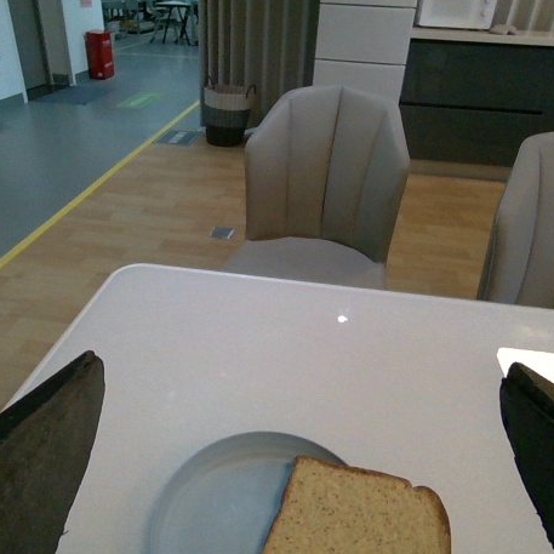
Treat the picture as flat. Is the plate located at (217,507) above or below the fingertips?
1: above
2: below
2

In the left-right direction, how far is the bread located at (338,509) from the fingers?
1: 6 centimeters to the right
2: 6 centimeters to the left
1

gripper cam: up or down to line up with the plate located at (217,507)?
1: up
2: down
2

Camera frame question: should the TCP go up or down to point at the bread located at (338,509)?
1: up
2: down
2

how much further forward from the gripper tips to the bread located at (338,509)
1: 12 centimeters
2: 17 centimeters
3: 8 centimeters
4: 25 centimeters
2

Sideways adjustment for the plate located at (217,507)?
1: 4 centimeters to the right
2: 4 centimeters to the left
2

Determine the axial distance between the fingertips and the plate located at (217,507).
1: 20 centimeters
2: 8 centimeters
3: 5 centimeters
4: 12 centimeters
1

